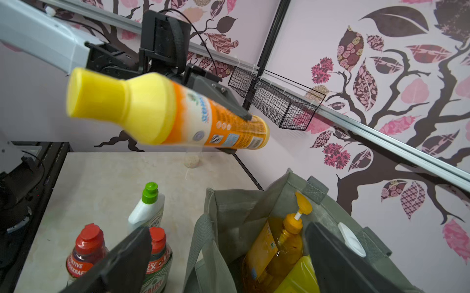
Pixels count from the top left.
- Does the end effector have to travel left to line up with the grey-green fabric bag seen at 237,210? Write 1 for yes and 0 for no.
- 0
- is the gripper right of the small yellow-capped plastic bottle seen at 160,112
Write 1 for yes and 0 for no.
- 1
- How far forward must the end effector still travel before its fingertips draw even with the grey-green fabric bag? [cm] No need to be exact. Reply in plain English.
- In the gripper's forward direction, the gap from the tips to the grey-green fabric bag measures 17 cm.
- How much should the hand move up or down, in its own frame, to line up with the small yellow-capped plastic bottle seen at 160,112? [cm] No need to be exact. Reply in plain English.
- In the gripper frame, the vertical correction needed to align with the small yellow-capped plastic bottle seen at 160,112 is 5 cm up.
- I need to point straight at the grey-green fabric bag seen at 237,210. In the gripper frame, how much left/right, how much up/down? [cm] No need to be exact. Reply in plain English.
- To line the gripper up with the grey-green fabric bag seen at 237,210 in its own frame, it should move 1 cm right and 17 cm down.
